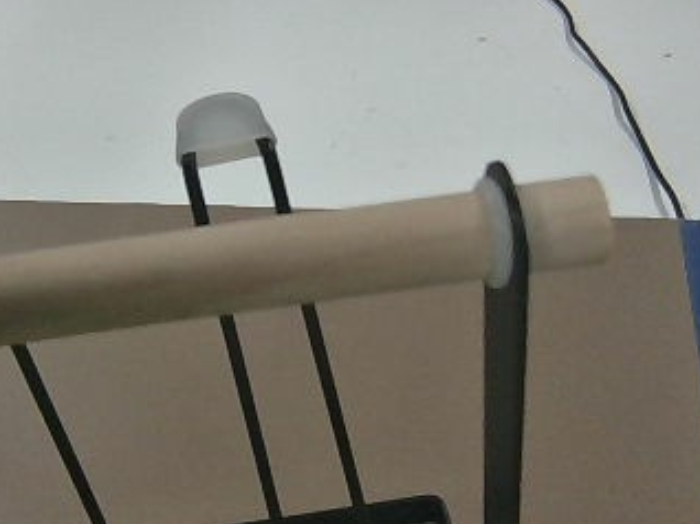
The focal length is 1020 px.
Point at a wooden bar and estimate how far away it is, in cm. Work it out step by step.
Position in the image: (71, 298)
Edges: (24, 254), (36, 341)
Size in the image = sqrt((36 - 24)^2 + (341 - 254)^2) = 88 px
True size: about 1.3 cm
Depth = focal length * true size / size in the image = 1020 * 1.3 / 88 = 15.1 cm
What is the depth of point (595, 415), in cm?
34.1
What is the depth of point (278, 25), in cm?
76.5
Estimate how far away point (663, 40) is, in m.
0.689
